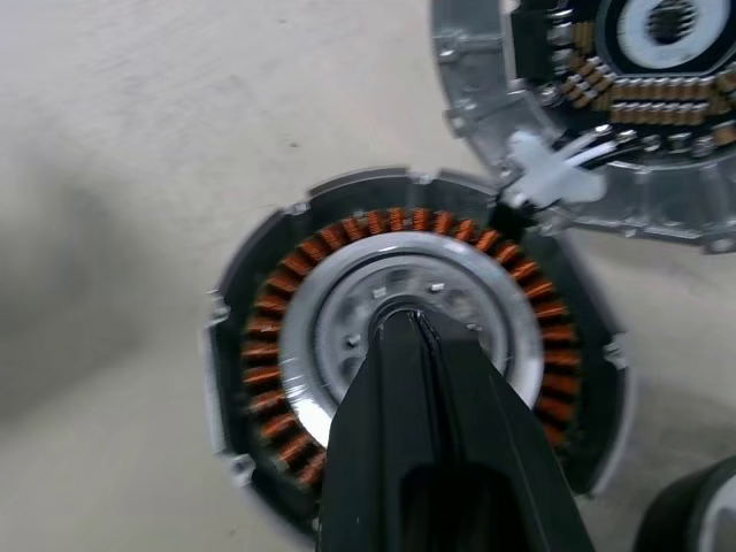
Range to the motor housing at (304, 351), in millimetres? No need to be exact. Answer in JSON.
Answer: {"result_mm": 105}
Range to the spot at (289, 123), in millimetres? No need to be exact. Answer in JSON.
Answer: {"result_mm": 171}
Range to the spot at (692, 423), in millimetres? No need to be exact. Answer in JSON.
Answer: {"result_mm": 119}
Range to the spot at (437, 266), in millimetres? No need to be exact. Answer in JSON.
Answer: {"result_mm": 115}
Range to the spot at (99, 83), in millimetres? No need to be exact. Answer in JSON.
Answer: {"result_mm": 184}
